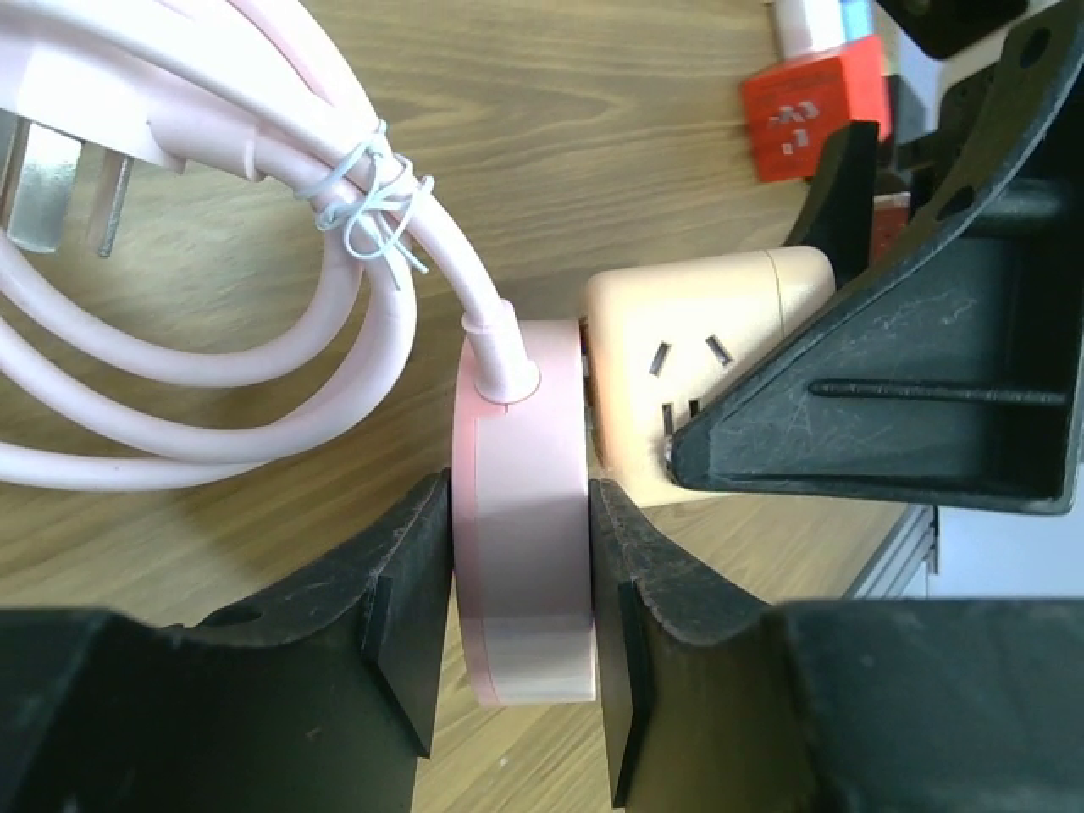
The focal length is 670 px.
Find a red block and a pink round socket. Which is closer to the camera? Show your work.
Red block: pixel (807, 97), depth ≈ 36.1 cm
Pink round socket: pixel (520, 520), depth ≈ 13.4 cm
Depths: 13.4 < 36.1
Closer to the camera: pink round socket
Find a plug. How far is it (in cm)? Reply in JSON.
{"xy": [680, 329], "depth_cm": 14.6}
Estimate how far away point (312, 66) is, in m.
0.094
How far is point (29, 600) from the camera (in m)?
0.158
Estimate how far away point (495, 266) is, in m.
0.256
